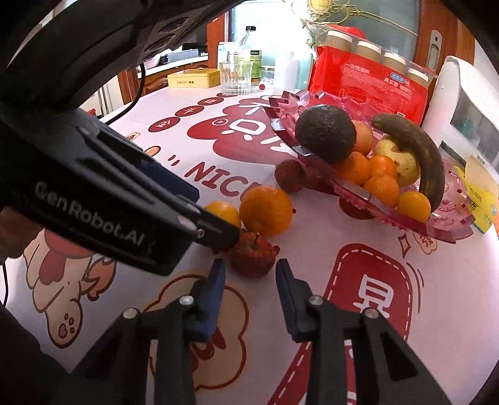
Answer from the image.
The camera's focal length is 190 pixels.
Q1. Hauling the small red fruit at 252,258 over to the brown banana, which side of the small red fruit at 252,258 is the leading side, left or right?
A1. right

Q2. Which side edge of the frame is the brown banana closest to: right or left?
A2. right

